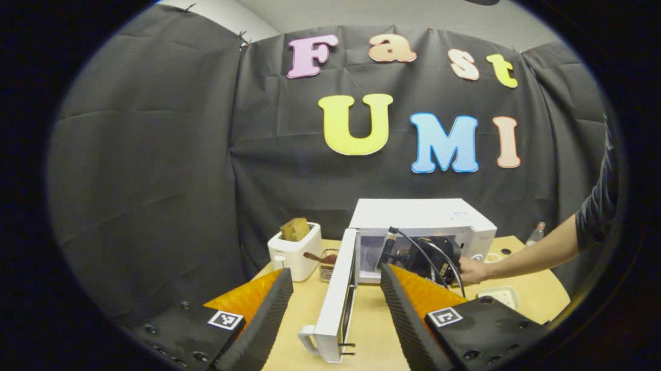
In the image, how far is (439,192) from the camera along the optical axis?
815mm

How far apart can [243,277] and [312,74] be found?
133.0 cm

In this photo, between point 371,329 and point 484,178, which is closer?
point 371,329

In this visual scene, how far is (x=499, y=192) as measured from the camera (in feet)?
2.39

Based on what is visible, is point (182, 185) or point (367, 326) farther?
point (182, 185)

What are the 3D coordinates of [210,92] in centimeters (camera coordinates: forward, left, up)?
(69.8, 57.8, 50.2)

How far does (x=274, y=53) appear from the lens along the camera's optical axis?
809mm

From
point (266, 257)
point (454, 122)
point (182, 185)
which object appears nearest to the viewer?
point (182, 185)

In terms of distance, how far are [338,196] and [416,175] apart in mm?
375

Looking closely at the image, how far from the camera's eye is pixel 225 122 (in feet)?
2.72

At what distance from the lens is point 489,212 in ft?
2.48

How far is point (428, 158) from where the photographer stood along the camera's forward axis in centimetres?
79.6

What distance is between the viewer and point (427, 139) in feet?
2.56

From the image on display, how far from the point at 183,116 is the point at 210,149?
223 millimetres

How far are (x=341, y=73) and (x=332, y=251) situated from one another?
0.91m

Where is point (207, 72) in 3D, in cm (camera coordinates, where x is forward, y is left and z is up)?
(63.7, 59.9, 61.3)

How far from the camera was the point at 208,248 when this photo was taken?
0.74m

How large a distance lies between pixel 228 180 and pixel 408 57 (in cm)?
118.3

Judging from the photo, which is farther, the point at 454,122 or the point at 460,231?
the point at 454,122

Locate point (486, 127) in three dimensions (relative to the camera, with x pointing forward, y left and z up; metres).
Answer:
(0.703, -0.788, 0.334)

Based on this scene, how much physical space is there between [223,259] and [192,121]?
0.77 m

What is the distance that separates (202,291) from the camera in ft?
2.13

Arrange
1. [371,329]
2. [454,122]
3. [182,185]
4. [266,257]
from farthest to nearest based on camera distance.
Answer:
[266,257] > [454,122] > [182,185] > [371,329]
